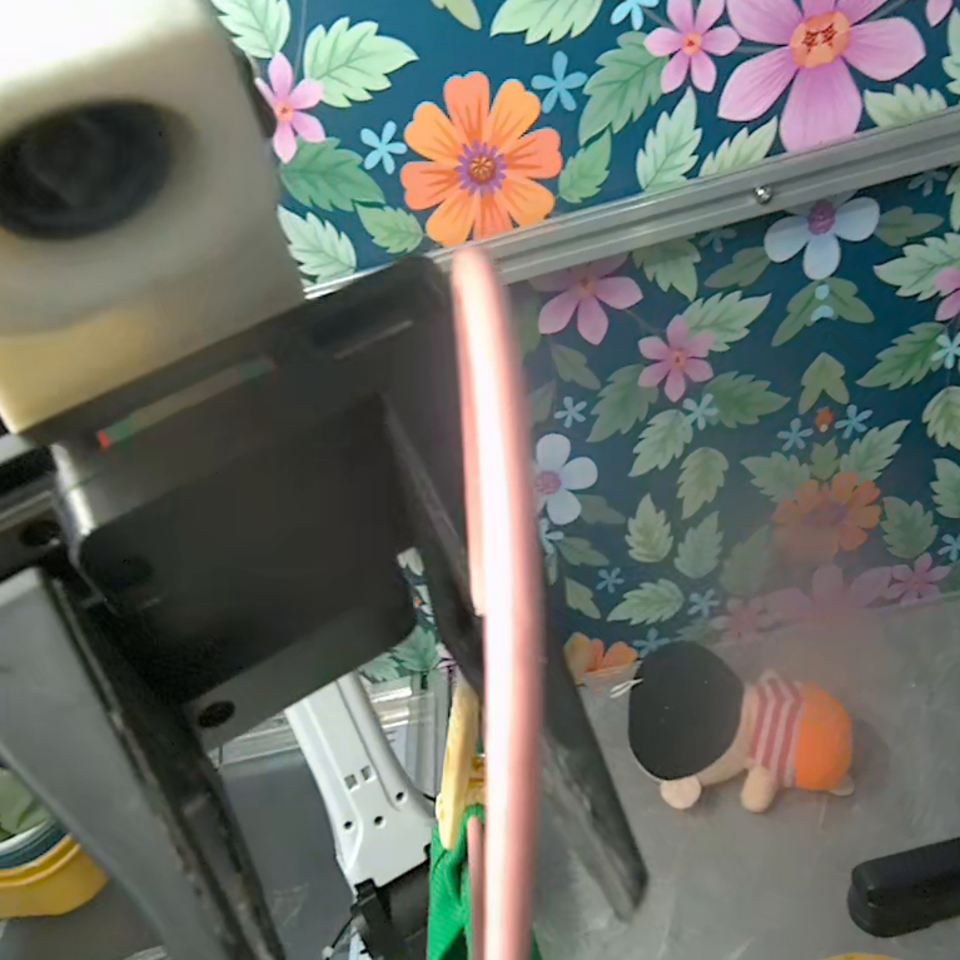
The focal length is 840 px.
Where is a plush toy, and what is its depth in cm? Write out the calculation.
Position in the image: (712, 730)
Opposite edges: (630, 724), (851, 731)
Apparent span = sqrt((851 - 630)**2 + (731 - 724)**2) = 221 px
Real span ~ 16.7 cm
Distance from the camera = focal length * real span / apparent span = 840 * 16.7 / 221 = 63.5 cm
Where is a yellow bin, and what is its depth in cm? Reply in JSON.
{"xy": [61, 881], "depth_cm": 75.1}
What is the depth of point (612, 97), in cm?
61.2
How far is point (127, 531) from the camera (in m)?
0.137
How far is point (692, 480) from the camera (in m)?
0.799
